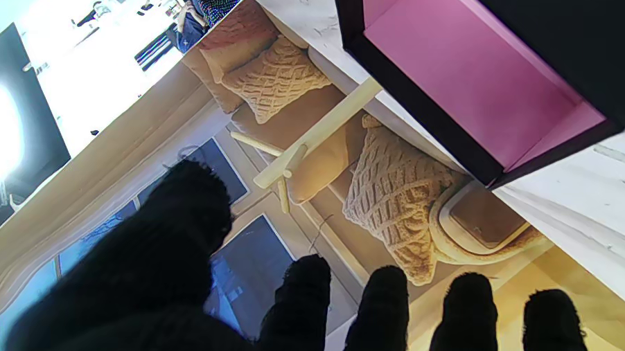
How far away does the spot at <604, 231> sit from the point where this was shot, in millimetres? 288 millimetres from the camera.
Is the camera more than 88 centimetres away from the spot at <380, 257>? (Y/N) N
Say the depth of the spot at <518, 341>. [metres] Roughly 0.422 metres.
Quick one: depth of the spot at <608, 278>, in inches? 13.2 inches or so.
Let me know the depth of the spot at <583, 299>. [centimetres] Estimated at 42.2 centimetres.
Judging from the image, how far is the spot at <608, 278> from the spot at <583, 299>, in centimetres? The distance is about 10.8 centimetres.
